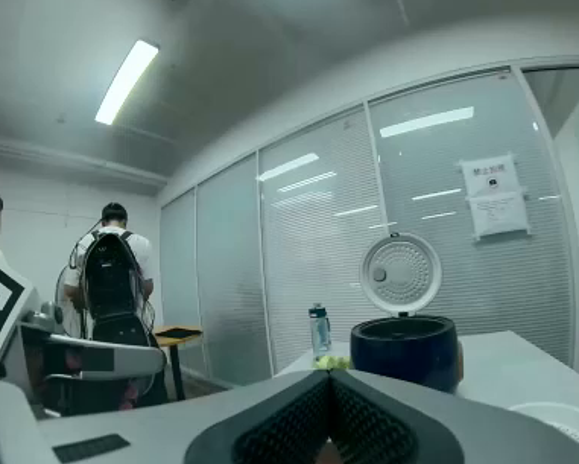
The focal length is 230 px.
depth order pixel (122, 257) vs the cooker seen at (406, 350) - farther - pixel (122, 257)
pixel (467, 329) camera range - 1.00 metres
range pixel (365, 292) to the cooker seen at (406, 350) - 0.32 metres
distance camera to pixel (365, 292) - 0.72 metres
